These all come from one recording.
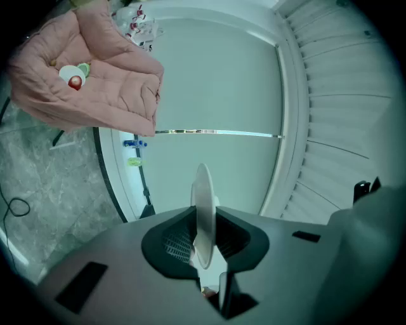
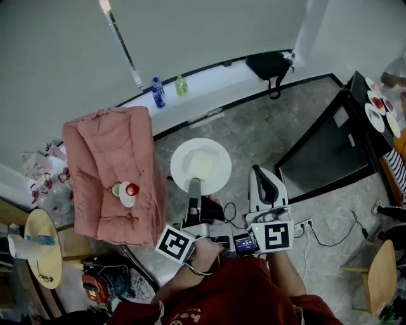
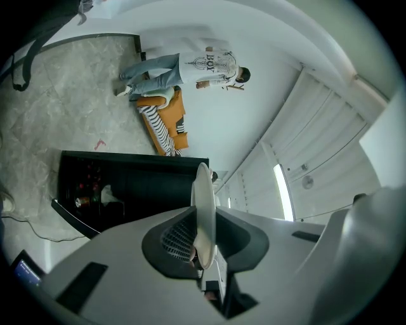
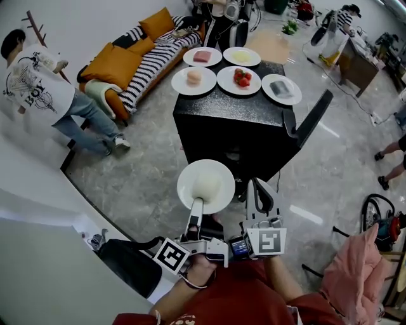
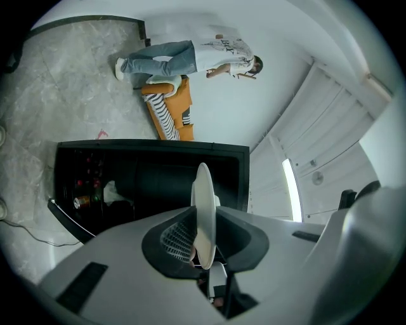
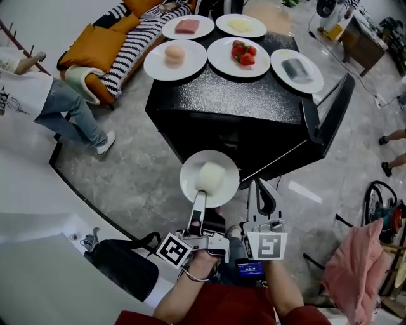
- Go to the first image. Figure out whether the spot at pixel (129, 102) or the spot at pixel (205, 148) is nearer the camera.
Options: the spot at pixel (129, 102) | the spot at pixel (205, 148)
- the spot at pixel (129, 102)
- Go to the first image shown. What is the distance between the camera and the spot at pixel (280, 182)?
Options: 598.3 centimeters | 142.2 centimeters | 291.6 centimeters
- 142.2 centimeters
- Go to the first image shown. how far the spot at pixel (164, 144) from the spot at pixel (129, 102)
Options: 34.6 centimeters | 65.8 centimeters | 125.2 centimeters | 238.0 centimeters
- 65.8 centimeters
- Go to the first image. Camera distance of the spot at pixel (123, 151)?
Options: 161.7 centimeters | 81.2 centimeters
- 81.2 centimeters
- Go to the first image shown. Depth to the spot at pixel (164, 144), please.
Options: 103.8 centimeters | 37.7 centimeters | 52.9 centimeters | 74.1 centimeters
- 103.8 centimeters
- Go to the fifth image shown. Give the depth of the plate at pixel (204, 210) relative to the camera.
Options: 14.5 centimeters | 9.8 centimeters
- 9.8 centimeters
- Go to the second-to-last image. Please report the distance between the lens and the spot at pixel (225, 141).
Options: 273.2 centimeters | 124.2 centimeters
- 273.2 centimeters
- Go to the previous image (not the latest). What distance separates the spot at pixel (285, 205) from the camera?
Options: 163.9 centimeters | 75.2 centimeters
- 163.9 centimeters
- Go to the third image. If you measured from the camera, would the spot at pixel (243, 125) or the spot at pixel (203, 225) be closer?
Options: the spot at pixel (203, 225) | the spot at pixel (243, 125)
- the spot at pixel (203, 225)
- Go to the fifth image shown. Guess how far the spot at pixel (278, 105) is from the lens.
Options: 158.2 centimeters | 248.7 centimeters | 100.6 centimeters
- 158.2 centimeters
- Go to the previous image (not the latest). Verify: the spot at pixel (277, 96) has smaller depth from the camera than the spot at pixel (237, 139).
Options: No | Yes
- Yes
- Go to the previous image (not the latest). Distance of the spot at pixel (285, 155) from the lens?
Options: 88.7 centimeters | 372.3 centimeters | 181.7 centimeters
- 181.7 centimeters
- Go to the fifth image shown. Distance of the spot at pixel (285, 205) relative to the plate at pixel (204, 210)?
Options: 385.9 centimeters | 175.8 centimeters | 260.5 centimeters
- 260.5 centimeters
